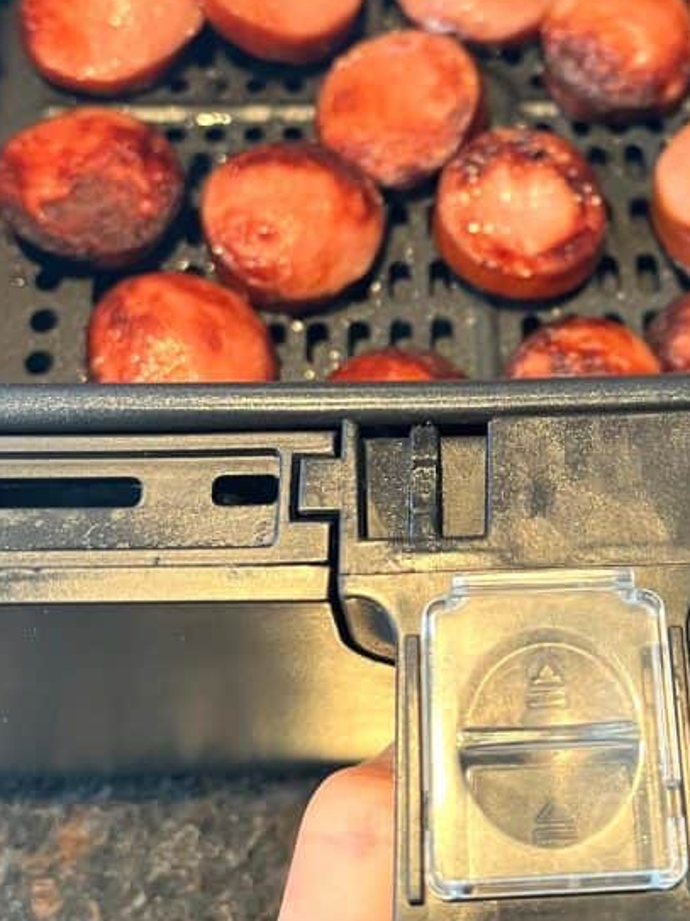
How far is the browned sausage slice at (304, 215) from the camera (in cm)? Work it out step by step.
Endpoints: (200, 225), (385, 225)
Real span ≈ 4.2 cm
Span in the image = 385 − 200 = 185 px
Focal length ≈ 1260 px
Distance = focal length × real span ÷ span in the image = 1260 × 4.2 ÷ 185 = 28.6 cm
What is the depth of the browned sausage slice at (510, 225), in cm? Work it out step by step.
Endpoints: (520, 125), (520, 304)
Real span ≈ 4.1 cm
Span in the image = 304 − 125 = 179 px
Distance = focal length × real span ÷ span in the image = 1260 × 4.1 ÷ 179 = 28.9 cm
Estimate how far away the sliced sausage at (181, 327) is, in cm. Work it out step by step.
Endpoints: (86, 339), (271, 341)
Real span ≈ 3.9 cm
Span in the image = √((271 − 86)² + (341 − 339)²) = 185 px
Distance = focal length × real span ÷ span in the image = 1260 × 3.9 ÷ 185 = 26.6 cm
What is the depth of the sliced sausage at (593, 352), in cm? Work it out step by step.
Endpoints: (508, 366), (659, 361)
Real span ≈ 3.2 cm
Span in the image = √((659 − 508)² + (366 − 361)²) = 151 px
Distance = focal length × real span ÷ span in the image = 1260 × 3.2 ÷ 151 = 26.7 cm
